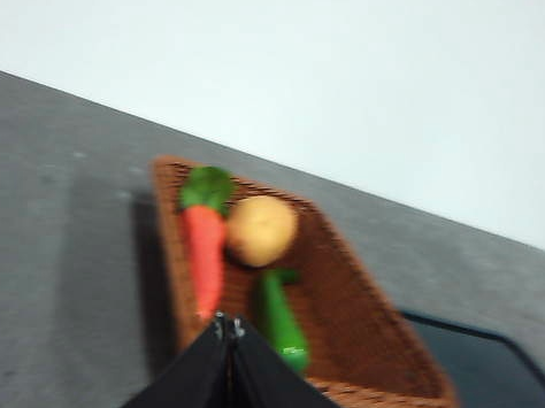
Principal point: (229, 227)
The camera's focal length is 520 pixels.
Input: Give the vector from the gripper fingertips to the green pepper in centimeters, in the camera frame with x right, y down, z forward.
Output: [3.7, 4.0, 24.7]
